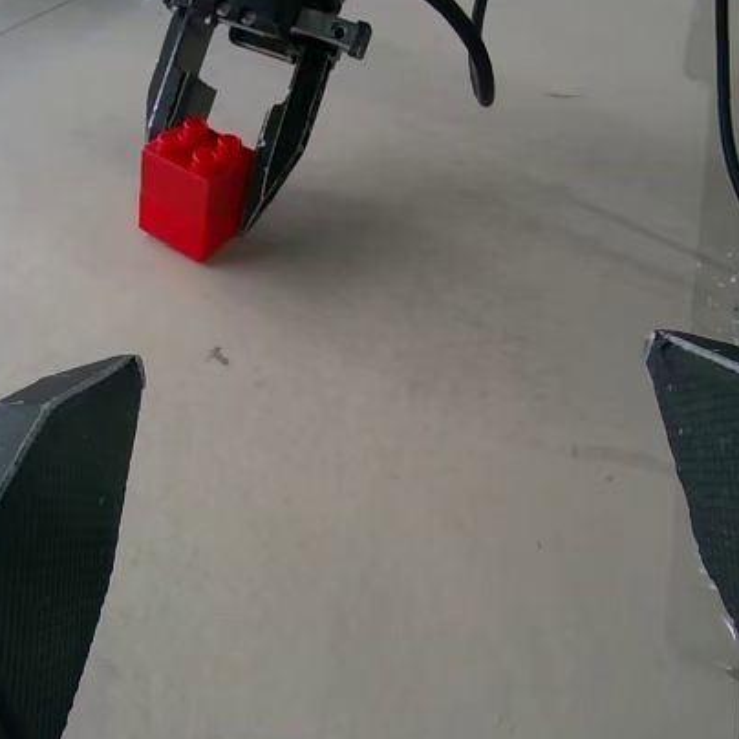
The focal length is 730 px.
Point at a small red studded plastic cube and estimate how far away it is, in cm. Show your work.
Position in the image: (194, 169)
Endpoints: (179, 249), (204, 122)
Size in pixels = √((204 − 179)² + (249 − 122)²) = 129 px
Physical size ≈ 4.8 cm
Depth = focal length × physical size / size in pixels = 730 × 4.8 / 129 = 27.2 cm
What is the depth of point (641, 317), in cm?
28.8
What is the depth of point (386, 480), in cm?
21.5
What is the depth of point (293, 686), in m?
0.170
